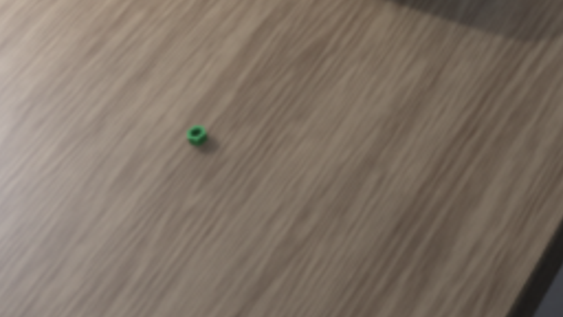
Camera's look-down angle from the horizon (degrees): 43 degrees
